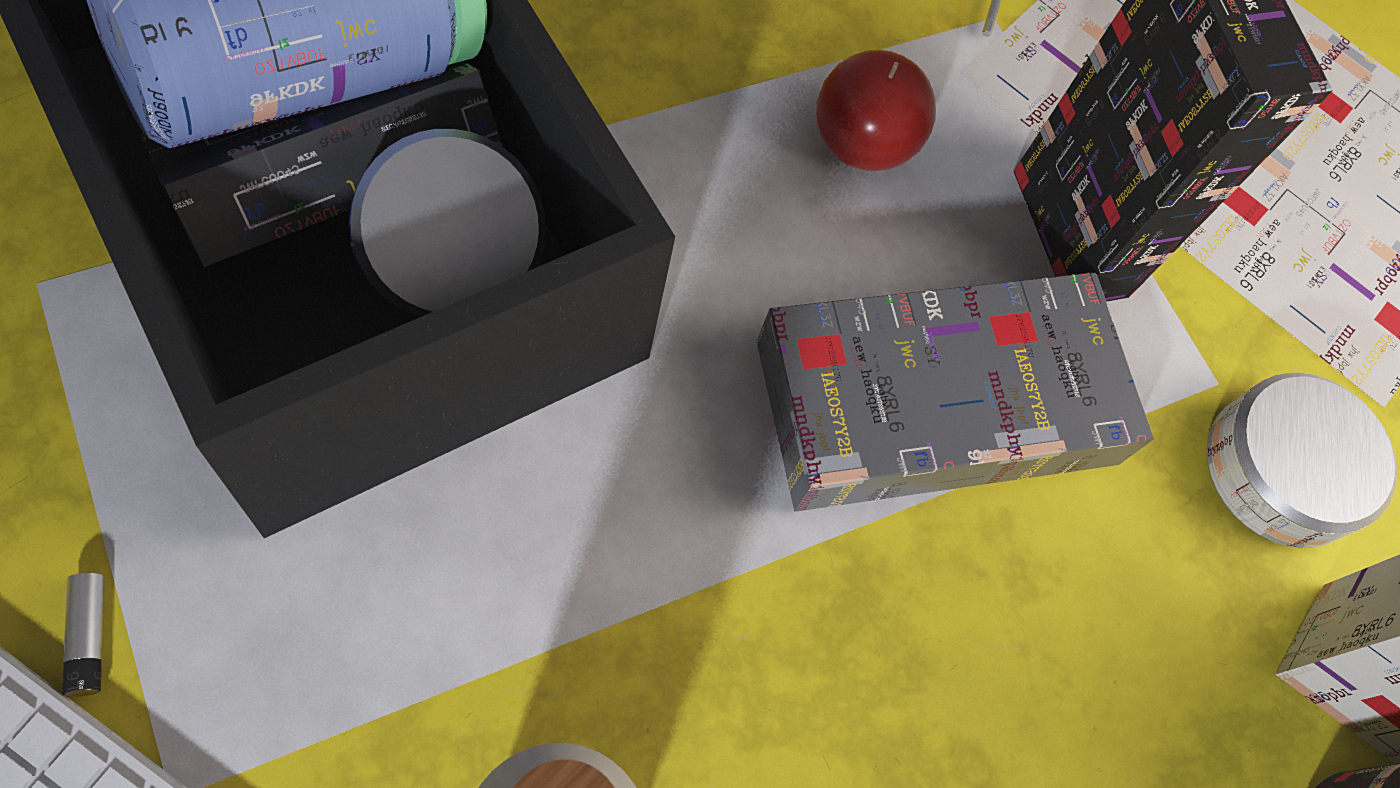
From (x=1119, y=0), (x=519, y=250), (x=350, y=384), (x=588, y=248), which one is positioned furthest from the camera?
(x=1119, y=0)

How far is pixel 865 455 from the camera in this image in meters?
0.551

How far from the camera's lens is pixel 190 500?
0.542 m

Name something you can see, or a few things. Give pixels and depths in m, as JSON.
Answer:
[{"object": "can", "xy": [1301, 461], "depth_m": 0.585}]

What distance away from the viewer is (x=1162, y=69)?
1.734 ft

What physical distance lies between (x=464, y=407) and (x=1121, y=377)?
31.7 centimetres

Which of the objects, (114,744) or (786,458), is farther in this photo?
(786,458)

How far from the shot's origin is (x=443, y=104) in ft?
1.795

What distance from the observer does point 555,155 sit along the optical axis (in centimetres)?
54.9

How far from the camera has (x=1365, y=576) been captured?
562mm

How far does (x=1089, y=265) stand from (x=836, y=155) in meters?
0.144

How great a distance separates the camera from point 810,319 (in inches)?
22.65

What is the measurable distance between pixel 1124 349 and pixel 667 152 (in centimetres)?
26.7

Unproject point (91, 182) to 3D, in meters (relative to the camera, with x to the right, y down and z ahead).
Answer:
(-0.237, -0.083, 0.465)

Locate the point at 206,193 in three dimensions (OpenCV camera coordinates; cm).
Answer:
(-21.3, -8.6, 51.4)

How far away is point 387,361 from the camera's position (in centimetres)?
45.2

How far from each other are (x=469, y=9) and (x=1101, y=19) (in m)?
0.408

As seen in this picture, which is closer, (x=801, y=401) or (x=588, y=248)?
(x=588, y=248)
